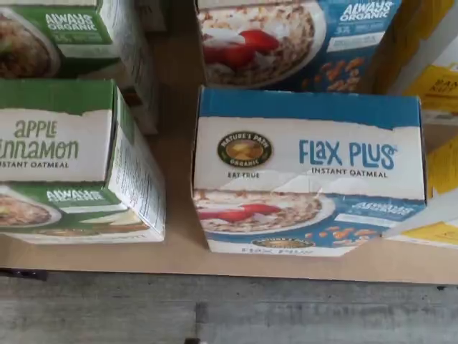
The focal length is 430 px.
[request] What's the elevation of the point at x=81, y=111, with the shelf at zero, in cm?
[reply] 20.2
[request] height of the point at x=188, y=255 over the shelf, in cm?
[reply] 0.0
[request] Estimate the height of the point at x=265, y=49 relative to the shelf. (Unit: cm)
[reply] 16.1
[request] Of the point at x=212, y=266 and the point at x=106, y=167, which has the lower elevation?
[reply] point at x=212, y=266
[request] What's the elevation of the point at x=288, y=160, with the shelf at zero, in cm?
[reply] 20.7
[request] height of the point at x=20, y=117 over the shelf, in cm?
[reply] 20.2
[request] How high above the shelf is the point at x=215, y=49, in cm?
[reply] 16.4
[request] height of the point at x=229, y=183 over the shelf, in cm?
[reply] 20.6
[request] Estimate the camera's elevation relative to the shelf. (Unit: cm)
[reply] 42.5
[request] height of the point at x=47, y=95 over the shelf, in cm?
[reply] 20.1
